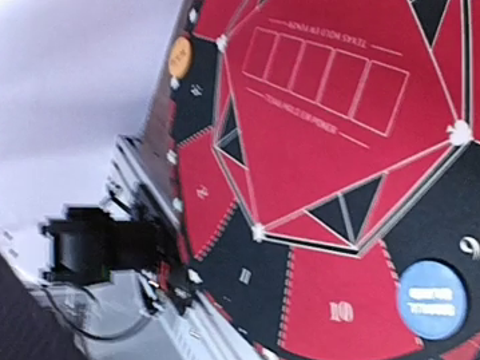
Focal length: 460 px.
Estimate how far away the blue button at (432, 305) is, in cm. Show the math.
Actual size ≈ 4.8 cm
Edges: (432, 261), (432, 339)
Size in pixels = 339 − 261 = 78 px
Distance from the camera = focal length × actual size ÷ size in pixels = 460 × 4.8 ÷ 78 = 28.3 cm
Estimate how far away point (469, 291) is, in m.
0.249
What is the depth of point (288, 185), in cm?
36.6
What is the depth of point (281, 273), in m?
0.374
